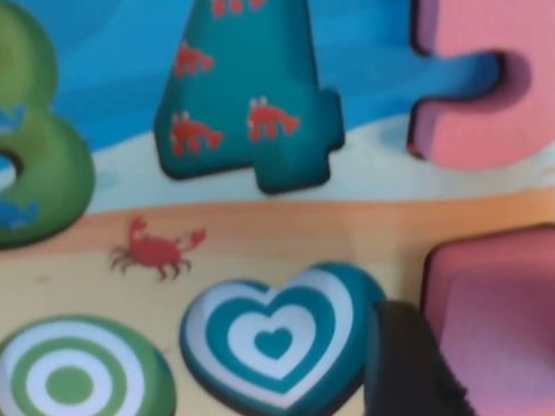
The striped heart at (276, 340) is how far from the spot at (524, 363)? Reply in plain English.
Straight-line distance, the spot at (524, 363) to the striped heart at (276, 340): 4.3 cm.
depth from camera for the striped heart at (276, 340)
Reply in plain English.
In this image, the depth of the striped heart at (276, 340) is roughly 12.9 cm.
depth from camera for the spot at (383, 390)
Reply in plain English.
Along the camera's viewing axis, the spot at (383, 390) is 8.3 cm out.
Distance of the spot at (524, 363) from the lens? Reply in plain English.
The camera sees the spot at (524, 363) at a depth of 12.2 cm.
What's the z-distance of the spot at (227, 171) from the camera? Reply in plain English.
From the viewpoint of this photo, the spot at (227, 171) is 11.4 cm away.
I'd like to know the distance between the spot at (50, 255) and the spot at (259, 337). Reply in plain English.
Taking depth into account, the spot at (50, 255) and the spot at (259, 337) are 4.0 cm apart.
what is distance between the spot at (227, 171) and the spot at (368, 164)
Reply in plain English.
Taking depth into account, the spot at (227, 171) and the spot at (368, 164) are 2.3 cm apart.
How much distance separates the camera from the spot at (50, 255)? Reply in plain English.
The distance between the lens and the spot at (50, 255) is 11.6 cm.
